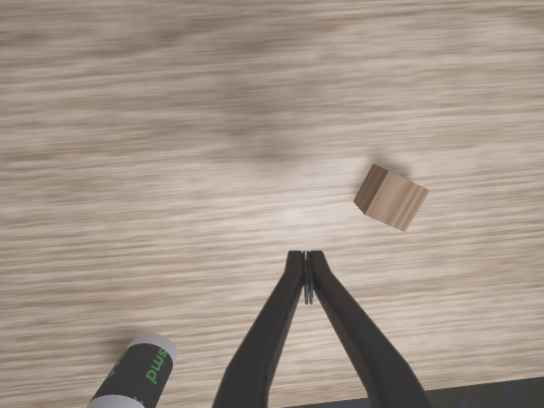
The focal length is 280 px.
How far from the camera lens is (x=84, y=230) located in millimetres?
294

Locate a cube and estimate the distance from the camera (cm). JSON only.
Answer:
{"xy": [390, 198], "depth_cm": 22.9}

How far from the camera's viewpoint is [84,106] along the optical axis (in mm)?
262

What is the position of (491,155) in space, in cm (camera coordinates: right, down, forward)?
(22.1, -4.8, 25.6)

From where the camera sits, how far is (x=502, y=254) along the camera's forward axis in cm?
28.4

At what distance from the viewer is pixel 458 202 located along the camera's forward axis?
270mm

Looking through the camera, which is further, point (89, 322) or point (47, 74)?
point (89, 322)

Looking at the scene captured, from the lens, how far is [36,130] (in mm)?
269

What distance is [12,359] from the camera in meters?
0.343

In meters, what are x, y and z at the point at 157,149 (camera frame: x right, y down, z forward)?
(-0.101, -0.048, 0.269)

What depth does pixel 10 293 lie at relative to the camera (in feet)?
1.042

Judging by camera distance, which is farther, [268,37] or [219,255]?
[219,255]

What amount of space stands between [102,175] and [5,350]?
0.245 meters

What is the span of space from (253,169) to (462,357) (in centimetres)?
35.7

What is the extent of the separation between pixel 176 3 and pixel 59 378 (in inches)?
16.54

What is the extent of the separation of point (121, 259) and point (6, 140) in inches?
5.46

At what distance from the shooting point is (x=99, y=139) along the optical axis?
10.59 inches
